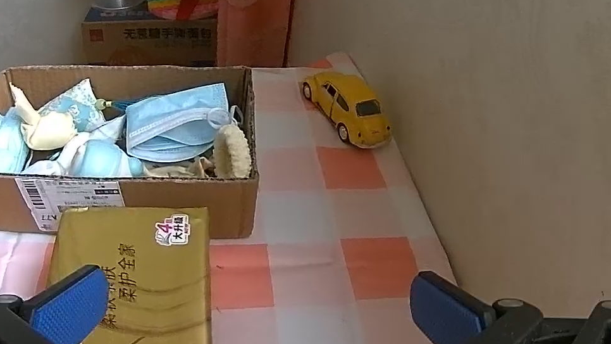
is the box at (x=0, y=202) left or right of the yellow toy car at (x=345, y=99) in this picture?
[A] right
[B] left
[B]
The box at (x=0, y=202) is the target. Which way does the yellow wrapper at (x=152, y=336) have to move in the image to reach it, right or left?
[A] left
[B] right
[A]
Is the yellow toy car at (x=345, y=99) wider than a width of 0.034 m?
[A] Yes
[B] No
[A]
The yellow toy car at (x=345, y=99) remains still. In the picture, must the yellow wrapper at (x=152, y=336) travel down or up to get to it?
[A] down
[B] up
[B]
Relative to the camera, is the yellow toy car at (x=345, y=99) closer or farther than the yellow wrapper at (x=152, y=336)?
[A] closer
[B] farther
[B]
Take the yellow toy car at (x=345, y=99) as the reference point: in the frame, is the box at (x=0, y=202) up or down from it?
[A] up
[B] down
[B]
